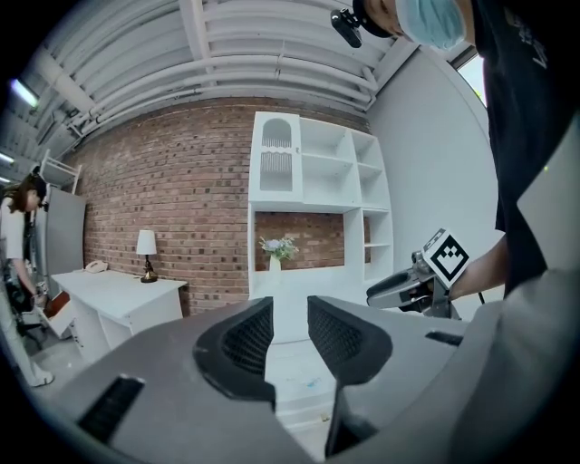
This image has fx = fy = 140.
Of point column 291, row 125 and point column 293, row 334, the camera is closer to point column 293, row 334.
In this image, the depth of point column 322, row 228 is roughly 112.6 cm.
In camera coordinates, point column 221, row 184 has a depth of 99.5 cm.
